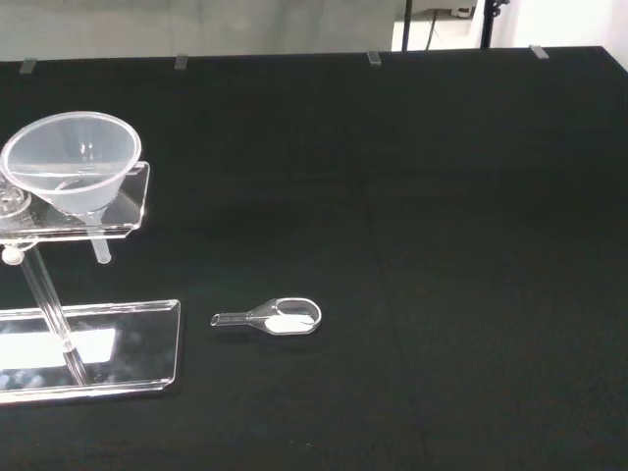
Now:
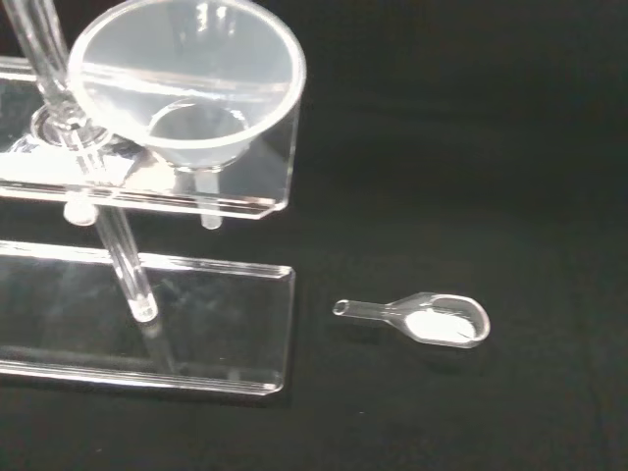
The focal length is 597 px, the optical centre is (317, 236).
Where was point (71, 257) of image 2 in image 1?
[11, 317]
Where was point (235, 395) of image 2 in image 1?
[139, 391]
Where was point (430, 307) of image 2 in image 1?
[278, 309]
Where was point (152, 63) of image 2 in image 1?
[52, 158]
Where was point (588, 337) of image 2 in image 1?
[393, 315]
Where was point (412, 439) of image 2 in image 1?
[271, 398]
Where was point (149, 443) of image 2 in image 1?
[77, 431]
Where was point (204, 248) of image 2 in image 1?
[113, 297]
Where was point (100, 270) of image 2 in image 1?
[33, 322]
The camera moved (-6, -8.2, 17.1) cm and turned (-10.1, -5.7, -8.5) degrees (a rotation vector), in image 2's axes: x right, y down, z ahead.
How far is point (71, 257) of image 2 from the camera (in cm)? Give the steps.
In image 1: (11, 317)
Lens distortion: small
With the camera's turn undone = (11, 317) rotated by (10.1, 5.7, 8.5) degrees = (82, 171)
Disparity in y = 171 - 257 = -86 px
Pixels from centre = 171 - 236 = -65 px
Depth = (focal length × move down - pixels from centre × move ahead) / disparity = (597 × (-8.2) - (-65) × 17.1) / (-86) = (-4895.4 - (-1111.5)) / (-86) = -3783.9 / (-86) = 44.0 cm
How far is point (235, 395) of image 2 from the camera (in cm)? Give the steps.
In image 1: (139, 391)
Lens distortion: small
With the camera's turn undone = (139, 391) rotated by (10.1, 5.7, 8.5) degrees = (193, 258)
Disparity in y = 258 - 395 = -137 px
Pixels from centre = 258 - 236 = 22 px
Depth = (focal length × move down - pixels from centre × move ahead) / disparity = (597 × (-8.2) - 22 × 17.1) / (-137) = (-4895.4 - 376.2) / (-137) = -5271.6 / (-137) = 38.5 cm
